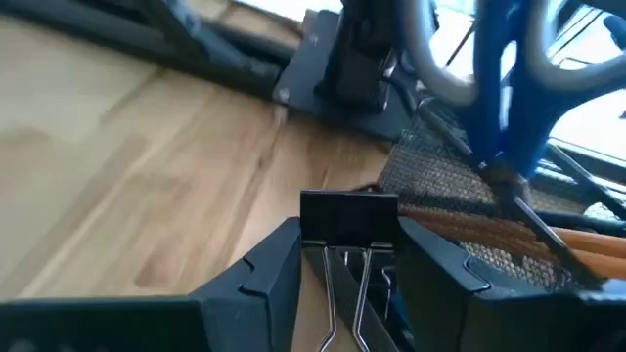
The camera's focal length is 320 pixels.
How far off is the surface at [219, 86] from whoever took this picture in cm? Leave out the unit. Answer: 29.2
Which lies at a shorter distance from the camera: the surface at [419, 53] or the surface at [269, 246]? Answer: surface at [269, 246]
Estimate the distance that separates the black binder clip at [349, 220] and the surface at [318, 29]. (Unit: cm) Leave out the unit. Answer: 30.8
